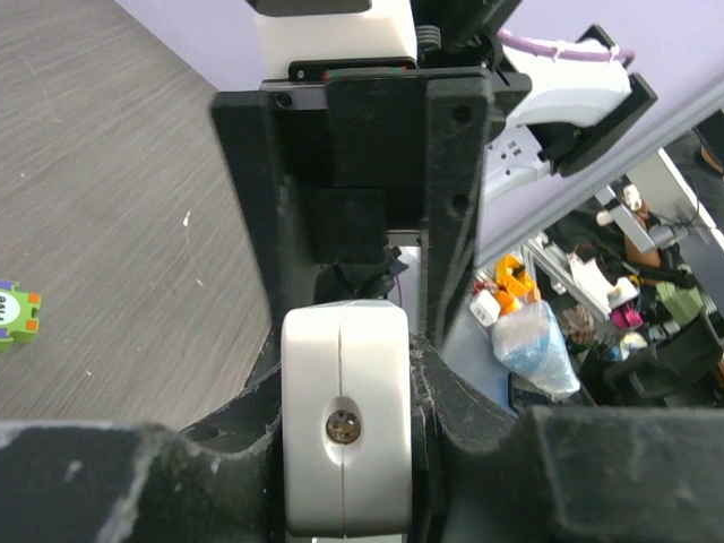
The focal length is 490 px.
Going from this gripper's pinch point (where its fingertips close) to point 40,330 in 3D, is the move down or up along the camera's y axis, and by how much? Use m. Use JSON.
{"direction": "down", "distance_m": 0.031}

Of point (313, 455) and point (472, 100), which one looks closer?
point (313, 455)

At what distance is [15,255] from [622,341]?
334.6cm

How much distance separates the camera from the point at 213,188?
25.42 inches

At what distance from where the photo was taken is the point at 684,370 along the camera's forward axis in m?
2.39

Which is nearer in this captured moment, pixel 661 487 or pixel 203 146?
pixel 661 487

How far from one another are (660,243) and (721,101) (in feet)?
0.96

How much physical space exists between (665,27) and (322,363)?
806mm

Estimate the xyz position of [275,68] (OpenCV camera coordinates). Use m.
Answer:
(-0.033, -0.077, 0.185)

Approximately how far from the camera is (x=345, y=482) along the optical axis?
76 millimetres

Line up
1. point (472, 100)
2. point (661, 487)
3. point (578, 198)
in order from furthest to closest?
point (578, 198), point (472, 100), point (661, 487)

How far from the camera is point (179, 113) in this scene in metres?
0.68

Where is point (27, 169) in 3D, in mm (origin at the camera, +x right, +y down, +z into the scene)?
(-327, -100, 482)

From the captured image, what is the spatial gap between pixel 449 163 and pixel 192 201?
0.50 meters

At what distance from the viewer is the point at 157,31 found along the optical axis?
0.76 m

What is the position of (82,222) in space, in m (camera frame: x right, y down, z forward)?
(-0.278, -0.049, 0.490)

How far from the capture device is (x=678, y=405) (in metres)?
2.48

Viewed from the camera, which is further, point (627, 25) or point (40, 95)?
point (627, 25)

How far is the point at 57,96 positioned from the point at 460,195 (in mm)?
560

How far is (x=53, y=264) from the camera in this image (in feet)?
1.47

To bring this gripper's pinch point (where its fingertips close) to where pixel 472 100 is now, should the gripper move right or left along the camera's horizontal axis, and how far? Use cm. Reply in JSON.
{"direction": "right", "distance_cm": 3.7}

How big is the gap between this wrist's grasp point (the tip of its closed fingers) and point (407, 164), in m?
0.08

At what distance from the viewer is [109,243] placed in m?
0.50

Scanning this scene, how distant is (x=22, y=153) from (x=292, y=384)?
53.8cm

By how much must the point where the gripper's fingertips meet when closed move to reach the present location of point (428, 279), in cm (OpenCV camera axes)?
(2.4, -1.6, 3.5)

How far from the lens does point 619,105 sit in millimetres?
446

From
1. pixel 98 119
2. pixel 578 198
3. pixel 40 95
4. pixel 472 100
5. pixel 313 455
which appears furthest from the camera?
pixel 578 198
